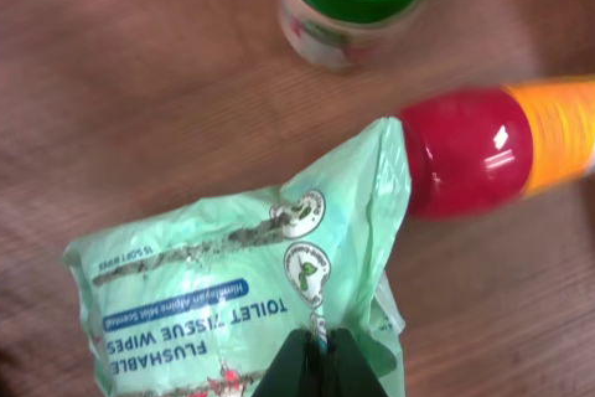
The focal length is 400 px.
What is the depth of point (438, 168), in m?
0.178
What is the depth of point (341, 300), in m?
0.105
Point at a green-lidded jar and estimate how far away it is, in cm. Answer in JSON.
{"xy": [343, 20], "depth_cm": 16.2}
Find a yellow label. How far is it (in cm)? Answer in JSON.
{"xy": [584, 113], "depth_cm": 18.6}
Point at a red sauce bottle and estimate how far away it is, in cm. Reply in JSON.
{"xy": [503, 140], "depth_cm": 17.5}
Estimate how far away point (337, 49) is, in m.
0.189
